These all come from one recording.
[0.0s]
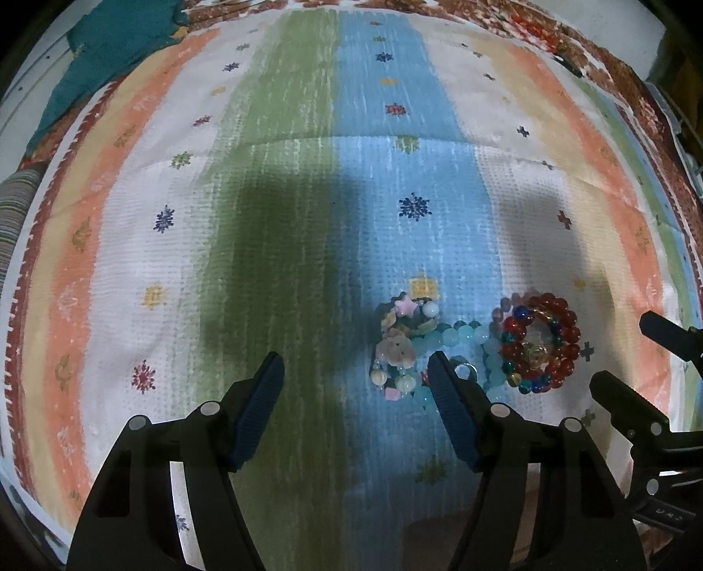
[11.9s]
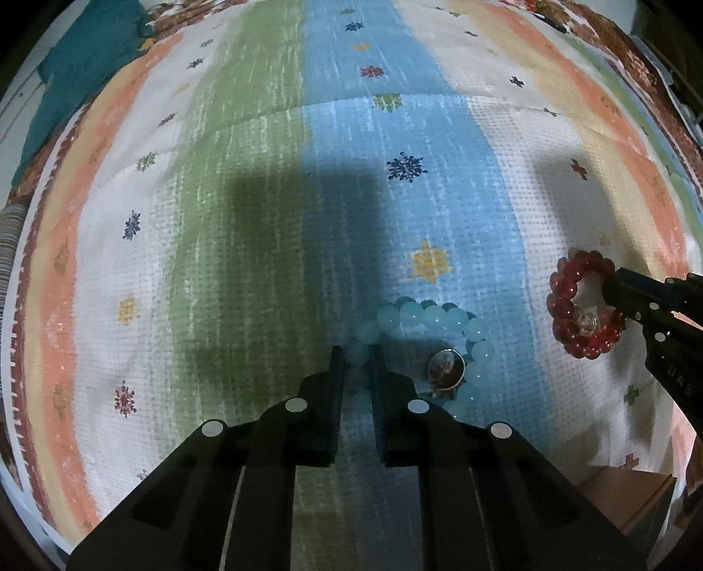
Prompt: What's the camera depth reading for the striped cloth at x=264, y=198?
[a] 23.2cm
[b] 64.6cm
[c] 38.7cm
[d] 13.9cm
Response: d

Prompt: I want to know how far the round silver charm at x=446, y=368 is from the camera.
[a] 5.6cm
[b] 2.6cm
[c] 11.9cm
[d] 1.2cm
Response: c

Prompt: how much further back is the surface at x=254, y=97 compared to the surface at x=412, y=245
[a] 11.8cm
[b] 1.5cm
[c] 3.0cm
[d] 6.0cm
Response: c

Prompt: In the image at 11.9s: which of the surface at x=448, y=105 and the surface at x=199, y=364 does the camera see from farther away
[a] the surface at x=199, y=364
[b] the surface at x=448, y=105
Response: b

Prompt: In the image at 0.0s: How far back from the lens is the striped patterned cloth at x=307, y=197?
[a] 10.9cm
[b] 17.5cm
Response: b

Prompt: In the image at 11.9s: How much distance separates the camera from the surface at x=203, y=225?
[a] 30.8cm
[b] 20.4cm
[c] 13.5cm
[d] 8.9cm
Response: c

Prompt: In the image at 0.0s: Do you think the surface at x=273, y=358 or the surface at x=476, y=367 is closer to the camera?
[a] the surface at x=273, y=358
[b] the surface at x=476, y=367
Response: a

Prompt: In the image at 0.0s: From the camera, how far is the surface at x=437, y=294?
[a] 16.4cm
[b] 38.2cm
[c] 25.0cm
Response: a

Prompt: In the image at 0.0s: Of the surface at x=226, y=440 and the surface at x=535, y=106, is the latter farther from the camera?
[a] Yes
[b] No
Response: a

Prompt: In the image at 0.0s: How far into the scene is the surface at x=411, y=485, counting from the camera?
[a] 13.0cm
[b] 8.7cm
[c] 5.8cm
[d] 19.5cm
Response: a

